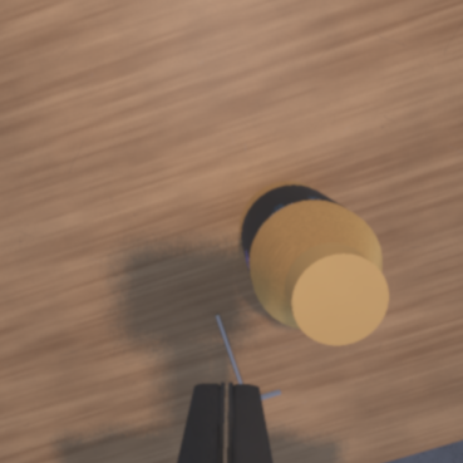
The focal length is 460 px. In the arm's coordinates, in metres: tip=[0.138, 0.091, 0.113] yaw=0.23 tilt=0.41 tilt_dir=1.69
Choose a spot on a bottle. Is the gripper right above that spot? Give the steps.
Bottle: pixel (314, 264)
Going straight down, the gripper lands at: (217, 260)
Gap right in the picture ≈ 0.026 m
Gap up in the picture ≈ 0.029 m
Picture right, in the arm's axes = (cos(yaw), sin(yaw)) = (cos(0.23), sin(0.23)) = (0.974, 0.228)
Picture up, in the arm's axes = (-sin(yaw), cos(yaw)) = (-0.228, 0.974)
Move = gap right · picture right + gap up · picture up = 0.026 · (0.974, 0.228) + 0.029 · (-0.228, 0.974) = (0.019, 0.034) m
Target = tip + move = (0.138, 0.091) + (0.019, 0.034) = (0.157, 0.125) m
Length of the move = √(0.019² + 0.034²) = 0.039 m
Lined up (within 0.02 m)? 0.039 ≥ 0.02, so no
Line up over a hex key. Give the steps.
Hex key: pixel (234, 359)
Going straight down, the gripper lands at: (217, 260)
Gap right in the picture ≈ 0.010 m
Gap up in the picture ≈ -0.056 m
Picture right, in the arm's axes = (cos(yaw), sin(yaw)) = (cos(0.23), sin(0.23)) = (0.974, 0.228)
Picture up, in the arm's axes = (-sin(yaw), cos(yaw)) = (-0.228, 0.974)
Move = gap right · picture right + gap up · picture up = 0.010 · (0.974, 0.228) + (-0.056) · (-0.228, 0.974) = (0.023, -0.052) m
Target = tip + move = (0.138, 0.091) + (0.023, -0.052) = (0.161, 0.039) m
Length of the move = √(0.023² + (-0.052)²) = 0.057 m
Lined up to begin with (within 0.02 m)? 0.057 ≥ 0.02, so no
